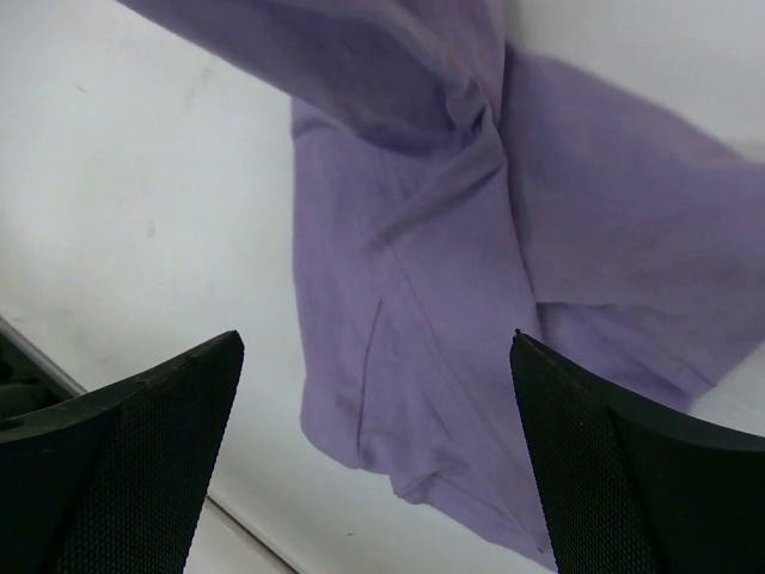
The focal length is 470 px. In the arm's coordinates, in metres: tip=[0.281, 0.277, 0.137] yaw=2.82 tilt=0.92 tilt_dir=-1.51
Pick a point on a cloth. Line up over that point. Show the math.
Cloth: at (487, 191)
Going straight down, the gripper lands at: (479, 310)
Offset right in the picture ≈ 0.005 m
Offset up in the picture ≈ 0.064 m
Picture right, in the arm's axes = (cos(yaw), sin(yaw)) = (cos(2.82), sin(2.82)) = (-0.949, 0.316)
Picture up, in the arm's axes = (-sin(yaw), cos(yaw)) = (-0.316, -0.949)
Move = offset right · picture right + offset up · picture up = 0.005 · (-0.949, 0.316) + 0.064 · (-0.316, -0.949) = (-0.025, -0.059) m
Goal = tip + move = (0.281, 0.277) + (-0.025, -0.059) = (0.256, 0.218) m
Length of the move = √((-0.025)² + (-0.059)²) = 0.064 m
Lined up to begin with (within 0.02 m)? 0.064 ≥ 0.02, so no
